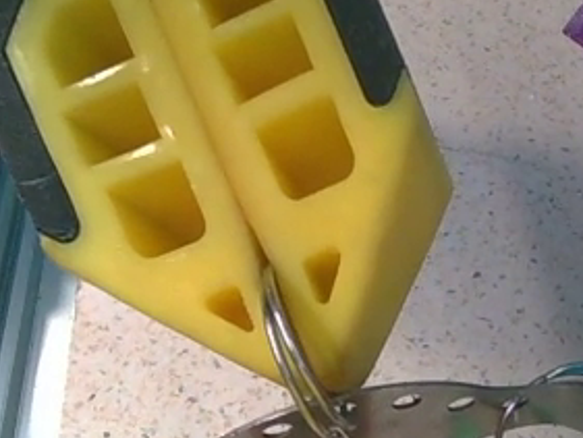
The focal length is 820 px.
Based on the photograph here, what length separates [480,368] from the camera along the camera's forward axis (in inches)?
13.86

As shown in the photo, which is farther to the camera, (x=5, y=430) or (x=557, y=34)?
(x=557, y=34)

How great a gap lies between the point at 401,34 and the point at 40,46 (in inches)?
16.44

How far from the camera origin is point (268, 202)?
102 mm

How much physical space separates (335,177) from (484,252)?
0.966 feet

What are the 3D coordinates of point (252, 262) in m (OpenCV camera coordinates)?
(-0.005, 0.005, 0.101)

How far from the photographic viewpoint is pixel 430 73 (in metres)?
0.476

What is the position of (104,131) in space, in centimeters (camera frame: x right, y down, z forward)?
(-2.4, -1.1, 10.8)

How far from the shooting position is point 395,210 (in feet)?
0.333

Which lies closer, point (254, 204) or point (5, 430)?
point (254, 204)

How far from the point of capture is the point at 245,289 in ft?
0.332

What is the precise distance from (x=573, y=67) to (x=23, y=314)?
1.088ft

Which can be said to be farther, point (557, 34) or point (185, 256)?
point (557, 34)

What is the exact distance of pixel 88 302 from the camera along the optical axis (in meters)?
0.395

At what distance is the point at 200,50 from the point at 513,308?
0.298 m

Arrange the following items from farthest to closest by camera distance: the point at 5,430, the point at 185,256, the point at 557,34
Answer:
1. the point at 557,34
2. the point at 5,430
3. the point at 185,256

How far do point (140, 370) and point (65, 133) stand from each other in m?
0.278

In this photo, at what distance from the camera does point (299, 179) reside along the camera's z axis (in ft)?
0.357

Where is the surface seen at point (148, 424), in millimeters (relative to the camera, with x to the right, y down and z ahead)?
(-60, 87, 352)

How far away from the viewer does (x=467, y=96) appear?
0.460 metres

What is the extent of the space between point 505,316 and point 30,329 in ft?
0.737

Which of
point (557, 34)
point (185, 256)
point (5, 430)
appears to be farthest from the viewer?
point (557, 34)

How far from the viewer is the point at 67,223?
10.5 centimetres
